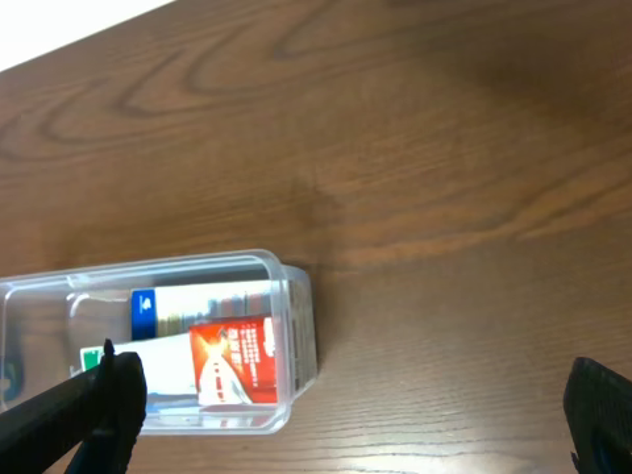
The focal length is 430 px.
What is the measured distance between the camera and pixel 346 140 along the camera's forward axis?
40.8cm

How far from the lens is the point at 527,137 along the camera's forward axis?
13.83 inches

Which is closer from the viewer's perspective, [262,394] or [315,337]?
[262,394]

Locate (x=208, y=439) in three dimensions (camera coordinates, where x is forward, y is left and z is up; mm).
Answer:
(427, 103, -197)

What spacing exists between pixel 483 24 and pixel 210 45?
11.24 inches

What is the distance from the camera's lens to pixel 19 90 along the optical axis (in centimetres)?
56.6

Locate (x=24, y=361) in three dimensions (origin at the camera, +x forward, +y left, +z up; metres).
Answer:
(0.436, 0.279, -0.120)

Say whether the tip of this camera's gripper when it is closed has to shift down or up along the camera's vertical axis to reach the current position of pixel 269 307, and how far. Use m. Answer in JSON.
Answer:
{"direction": "down", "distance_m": 0.026}

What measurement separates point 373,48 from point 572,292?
28.6 centimetres

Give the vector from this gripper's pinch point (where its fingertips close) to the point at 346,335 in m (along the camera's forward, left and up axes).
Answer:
(0.295, -0.021, -0.055)

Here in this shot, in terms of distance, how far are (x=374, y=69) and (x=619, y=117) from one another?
0.713ft

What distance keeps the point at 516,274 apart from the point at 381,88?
0.21 metres

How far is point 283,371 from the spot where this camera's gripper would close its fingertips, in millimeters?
243

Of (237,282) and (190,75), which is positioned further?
(190,75)

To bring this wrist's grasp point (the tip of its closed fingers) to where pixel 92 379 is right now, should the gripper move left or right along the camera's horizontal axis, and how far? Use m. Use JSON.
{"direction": "left", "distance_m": 0.049}

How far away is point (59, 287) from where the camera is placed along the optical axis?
44.7 centimetres

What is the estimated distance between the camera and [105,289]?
1.589 feet

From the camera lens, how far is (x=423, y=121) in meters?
0.38

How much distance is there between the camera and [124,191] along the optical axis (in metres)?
0.49

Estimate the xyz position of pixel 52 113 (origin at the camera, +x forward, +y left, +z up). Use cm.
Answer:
(54.3, 31.7, 14.9)

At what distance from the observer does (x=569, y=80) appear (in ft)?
1.13

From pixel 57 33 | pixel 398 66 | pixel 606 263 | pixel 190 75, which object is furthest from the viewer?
pixel 57 33

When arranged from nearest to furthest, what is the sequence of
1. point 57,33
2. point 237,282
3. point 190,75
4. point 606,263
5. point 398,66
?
point 606,263
point 398,66
point 237,282
point 190,75
point 57,33

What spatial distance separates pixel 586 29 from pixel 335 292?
1.044 ft

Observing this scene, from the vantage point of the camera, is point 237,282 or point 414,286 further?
point 237,282

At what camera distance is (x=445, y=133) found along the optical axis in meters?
0.38

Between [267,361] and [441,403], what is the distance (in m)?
0.15
